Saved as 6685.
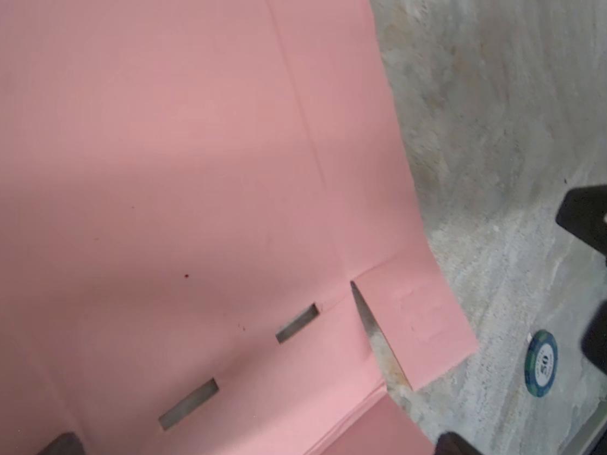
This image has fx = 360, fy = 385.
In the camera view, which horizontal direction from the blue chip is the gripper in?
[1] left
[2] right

[1]

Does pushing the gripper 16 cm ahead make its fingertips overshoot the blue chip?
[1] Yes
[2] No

[1]

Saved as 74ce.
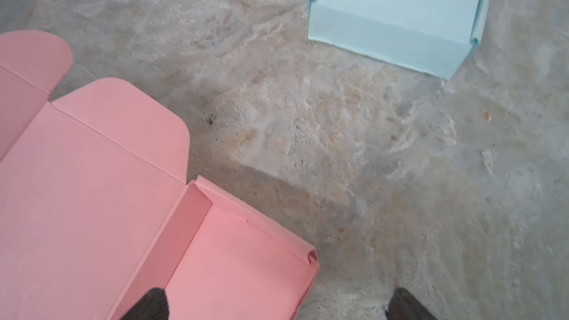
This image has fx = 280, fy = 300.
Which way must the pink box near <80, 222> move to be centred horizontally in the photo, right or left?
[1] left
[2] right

[2]

